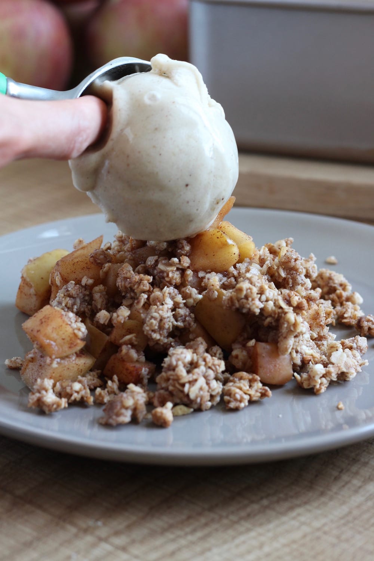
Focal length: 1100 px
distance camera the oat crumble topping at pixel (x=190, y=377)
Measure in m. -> about 0.346 metres
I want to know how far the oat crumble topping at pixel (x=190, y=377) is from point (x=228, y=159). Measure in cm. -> about 7.5 centimetres
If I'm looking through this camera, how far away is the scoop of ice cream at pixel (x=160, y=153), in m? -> about 0.352 metres
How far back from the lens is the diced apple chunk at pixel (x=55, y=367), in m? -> about 0.360 metres
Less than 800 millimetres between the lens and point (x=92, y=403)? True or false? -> true
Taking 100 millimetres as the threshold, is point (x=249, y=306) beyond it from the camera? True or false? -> true
